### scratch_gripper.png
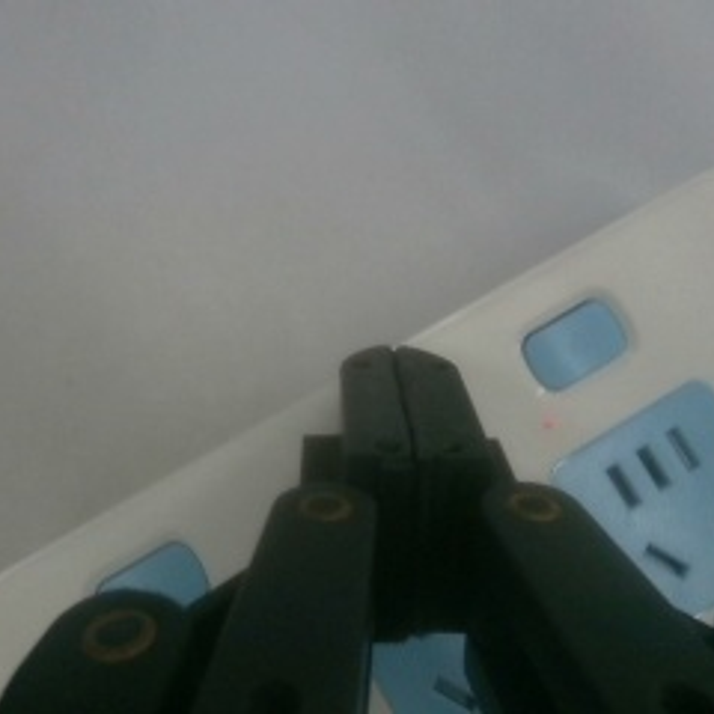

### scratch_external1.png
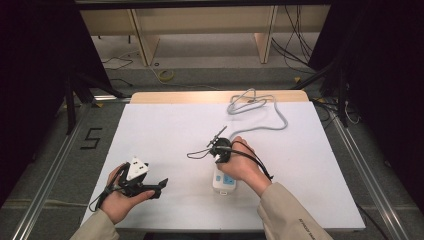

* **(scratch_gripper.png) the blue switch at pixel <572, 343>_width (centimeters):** 1
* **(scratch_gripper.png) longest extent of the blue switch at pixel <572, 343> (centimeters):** 2
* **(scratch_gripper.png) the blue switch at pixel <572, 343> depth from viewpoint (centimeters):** 11
